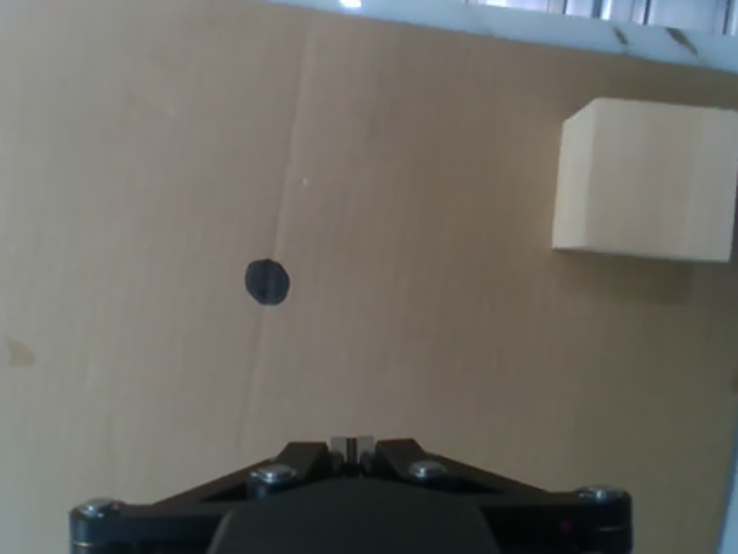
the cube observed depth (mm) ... 315
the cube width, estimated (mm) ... 76
